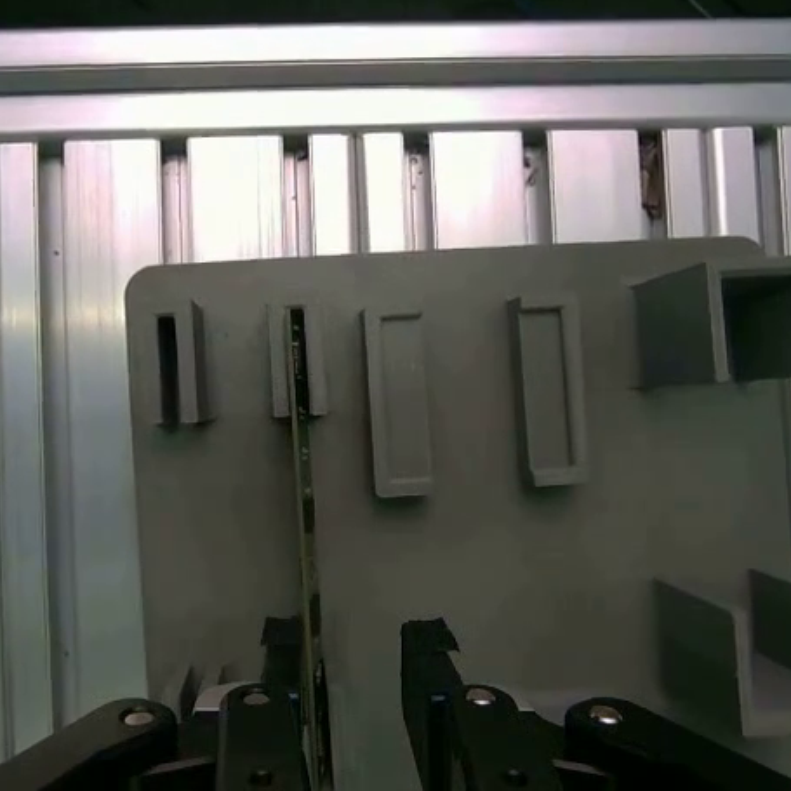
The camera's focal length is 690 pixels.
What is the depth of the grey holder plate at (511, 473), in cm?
22.1
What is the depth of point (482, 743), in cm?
9.4
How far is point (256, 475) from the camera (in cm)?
21.3
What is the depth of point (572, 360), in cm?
20.7
